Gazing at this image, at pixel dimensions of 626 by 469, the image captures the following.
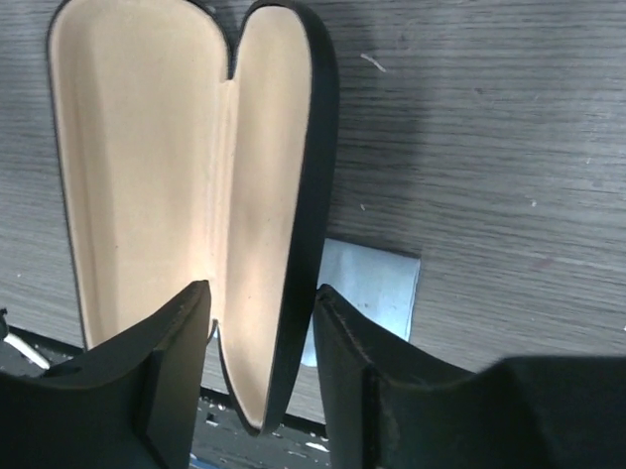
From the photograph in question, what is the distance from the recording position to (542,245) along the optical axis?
6.05 inches

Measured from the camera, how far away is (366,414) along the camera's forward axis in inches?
2.61

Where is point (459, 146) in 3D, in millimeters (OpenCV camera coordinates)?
(48, -29, 148)

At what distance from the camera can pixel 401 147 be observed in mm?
153

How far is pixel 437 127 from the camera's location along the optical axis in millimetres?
147

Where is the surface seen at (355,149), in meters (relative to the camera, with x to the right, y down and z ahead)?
(0.015, -0.031, 0.158)

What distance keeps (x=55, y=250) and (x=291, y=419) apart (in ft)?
0.536

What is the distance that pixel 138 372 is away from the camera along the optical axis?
0.230ft

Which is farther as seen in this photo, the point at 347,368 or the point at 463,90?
the point at 463,90

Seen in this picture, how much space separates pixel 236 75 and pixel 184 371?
0.101 m

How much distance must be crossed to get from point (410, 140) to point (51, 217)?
19.0 cm

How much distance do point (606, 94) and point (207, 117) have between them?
0.126m

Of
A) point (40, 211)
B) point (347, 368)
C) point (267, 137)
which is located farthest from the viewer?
point (40, 211)

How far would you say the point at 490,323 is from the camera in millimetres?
172

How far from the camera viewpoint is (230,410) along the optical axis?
0.788 ft

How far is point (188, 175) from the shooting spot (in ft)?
0.559

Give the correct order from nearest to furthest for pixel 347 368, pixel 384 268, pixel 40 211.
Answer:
pixel 347 368
pixel 384 268
pixel 40 211

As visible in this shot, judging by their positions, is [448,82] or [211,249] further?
[211,249]

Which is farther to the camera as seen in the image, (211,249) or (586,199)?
(211,249)

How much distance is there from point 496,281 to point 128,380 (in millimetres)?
138

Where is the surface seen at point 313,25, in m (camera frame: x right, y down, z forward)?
(0.000, -0.055, 0.115)

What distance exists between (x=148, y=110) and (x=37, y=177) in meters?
0.097

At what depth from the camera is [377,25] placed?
139mm
